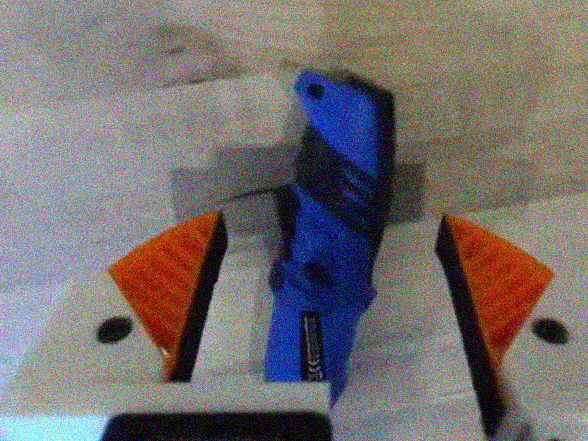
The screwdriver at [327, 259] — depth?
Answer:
21.3 centimeters.
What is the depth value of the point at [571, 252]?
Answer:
26.4 centimeters.
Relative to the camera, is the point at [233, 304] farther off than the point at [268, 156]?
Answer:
Yep.
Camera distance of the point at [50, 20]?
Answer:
20.0 centimeters.
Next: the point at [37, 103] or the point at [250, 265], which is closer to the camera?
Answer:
The point at [37, 103].
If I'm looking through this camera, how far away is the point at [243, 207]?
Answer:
24.0 centimeters.
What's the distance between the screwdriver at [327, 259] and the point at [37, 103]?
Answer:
15.2 centimeters.
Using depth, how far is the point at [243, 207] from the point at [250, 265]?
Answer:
3.5 centimeters.
